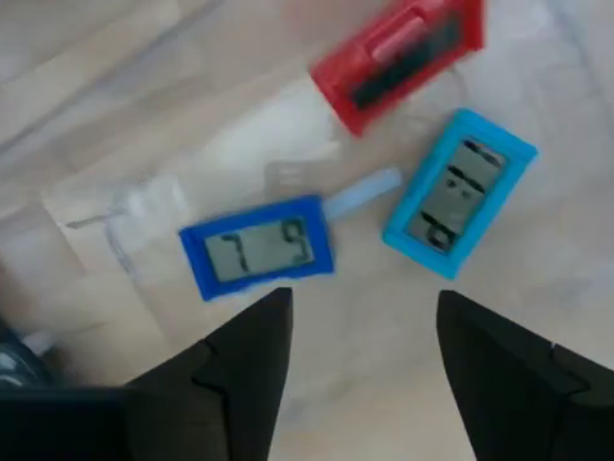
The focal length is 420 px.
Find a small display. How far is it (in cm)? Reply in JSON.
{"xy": [259, 246], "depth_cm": 18.1}
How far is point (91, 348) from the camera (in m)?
0.219
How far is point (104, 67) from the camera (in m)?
0.184
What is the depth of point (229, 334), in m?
0.077
